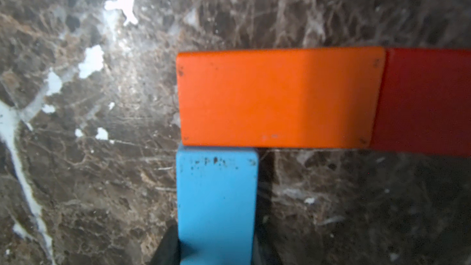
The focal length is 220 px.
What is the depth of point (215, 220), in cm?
8.1
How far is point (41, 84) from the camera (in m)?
0.090
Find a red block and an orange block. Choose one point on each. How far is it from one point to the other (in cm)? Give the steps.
Red block: at (450, 108), depth ≈ 6.3 cm
Orange block: at (295, 97), depth ≈ 6.7 cm
Gap across the image ≈ 4.4 cm
Depth gap = 6.7 - 6.3 = 0.4 cm
Straight-line distance = √(gap across the image² + depth gap²) = √(4.4² + 0.4²) = 4.4 cm
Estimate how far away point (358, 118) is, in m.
0.066
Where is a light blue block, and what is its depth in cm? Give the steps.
Position in the image: (215, 173)
Edge pixels: (178, 223), (254, 223)
Size in the image = 254 - 178 = 76 px
True size ≈ 2.8 cm
Depth = focal length · true size / size in the image = 220 · 2.8 / 76 = 8.1 cm
